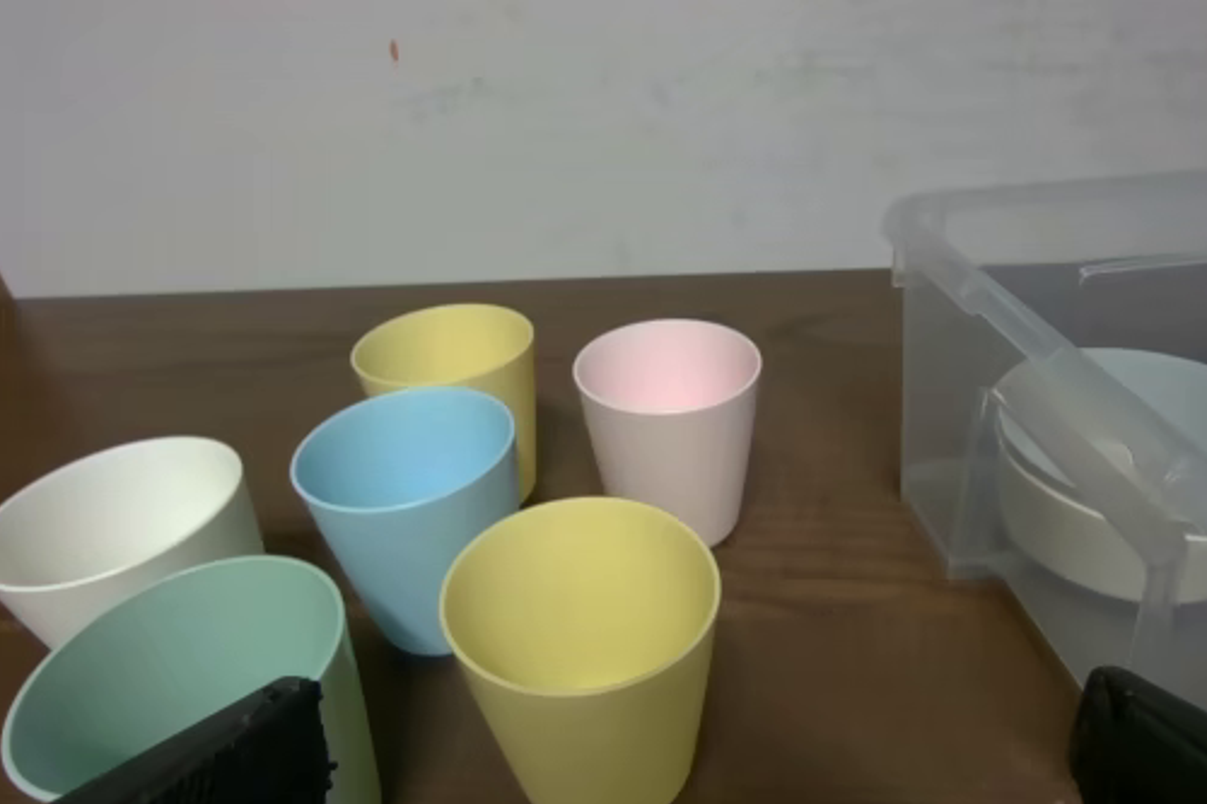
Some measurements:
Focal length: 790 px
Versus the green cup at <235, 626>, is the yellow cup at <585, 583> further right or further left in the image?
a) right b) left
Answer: a
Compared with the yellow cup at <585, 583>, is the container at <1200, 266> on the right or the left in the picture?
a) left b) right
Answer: b
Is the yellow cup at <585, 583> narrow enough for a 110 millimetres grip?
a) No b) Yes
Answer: b
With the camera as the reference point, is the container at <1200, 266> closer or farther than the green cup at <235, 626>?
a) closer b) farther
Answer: b
